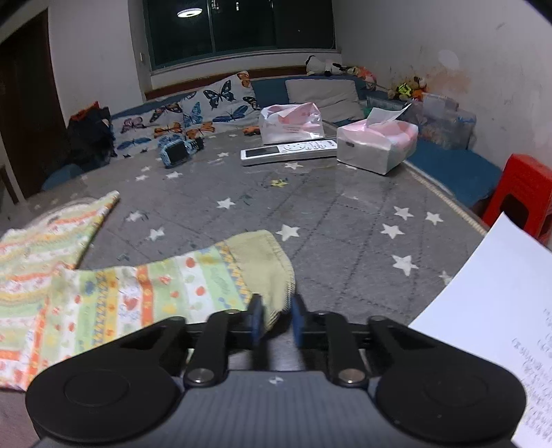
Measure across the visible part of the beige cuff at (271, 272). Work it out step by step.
True span ≈ 3.9 cm
Edges: (246, 285), (291, 263)
Span in pixels = √((291 - 246)² + (285 - 263)²) = 50 px
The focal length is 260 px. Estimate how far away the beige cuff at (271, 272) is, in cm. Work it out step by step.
Distance from the camera = focal length · true span / span in pixels = 260 · 3.9 / 50 = 20.3 cm
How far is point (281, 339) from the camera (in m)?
0.158
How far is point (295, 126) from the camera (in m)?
0.454
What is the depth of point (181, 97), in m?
1.656
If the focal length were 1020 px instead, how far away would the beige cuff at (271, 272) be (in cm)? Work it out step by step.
Distance from the camera = focal length · true span / span in pixels = 1020 · 3.9 / 50 = 79.6 cm
